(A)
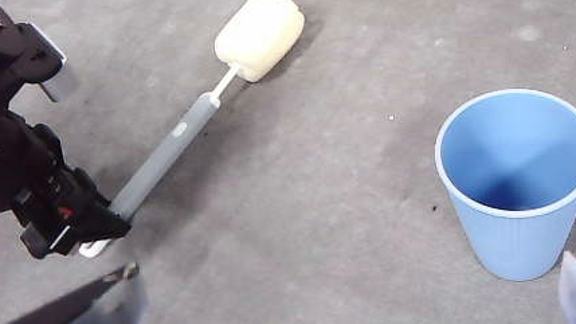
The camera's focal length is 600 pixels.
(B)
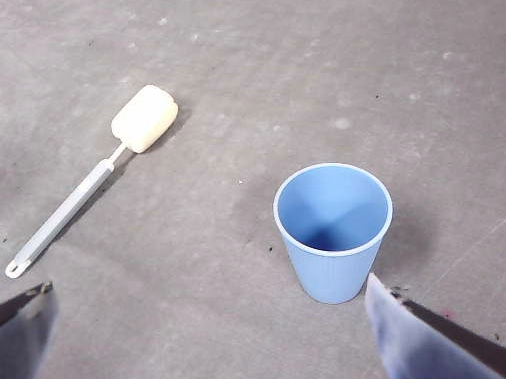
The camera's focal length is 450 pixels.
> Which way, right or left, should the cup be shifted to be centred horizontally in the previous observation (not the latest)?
Left.
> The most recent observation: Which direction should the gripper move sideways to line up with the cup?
Right.
